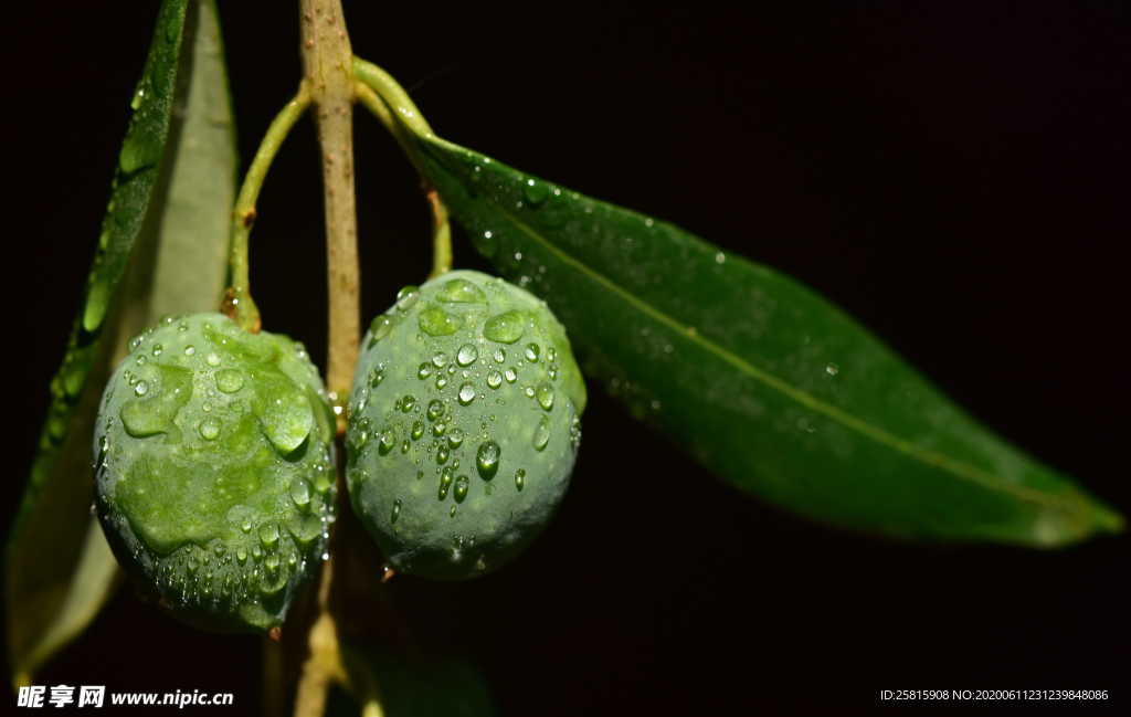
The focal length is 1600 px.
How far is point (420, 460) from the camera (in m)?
0.106
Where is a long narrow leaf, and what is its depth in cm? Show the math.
Position in the image: (752, 370)
Edges: (384, 98), (1120, 528)
Size in the image = √((1120 − 384)² + (528 − 98)²) = 852 px
Real size ≈ 6.0 cm
Distance = focal length × real size / size in the image = 1600 × 6.0 / 852 = 11.3 cm
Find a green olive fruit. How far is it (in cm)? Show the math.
Position in the image: (217, 470)
Edges: (198, 314), (234, 630)
Size in the image = √((234 − 198)² + (630 − 314)²) = 318 px
Real size ≈ 2.1 cm
Distance = focal length × real size / size in the image = 1600 × 2.1 / 318 = 10.6 cm
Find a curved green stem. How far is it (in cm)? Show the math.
Position in the image: (246, 213)
Edges: (231, 316), (303, 83)
Size in the image = √((303 − 231)² + (316 − 83)²) = 244 px
Real size ≈ 1.7 cm
Distance = focal length × real size / size in the image = 1600 × 1.7 / 244 = 11.1 cm
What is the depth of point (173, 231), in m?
0.128
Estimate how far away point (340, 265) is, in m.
0.114
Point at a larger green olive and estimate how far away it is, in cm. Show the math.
Position in the image: (462, 425)
Edges: (436, 577), (484, 274)
Size in the image = √((484 − 436)² + (577 − 274)²) = 307 px
Real size ≈ 2.1 cm
Distance = focal length × real size / size in the image = 1600 × 2.1 / 307 = 10.9 cm
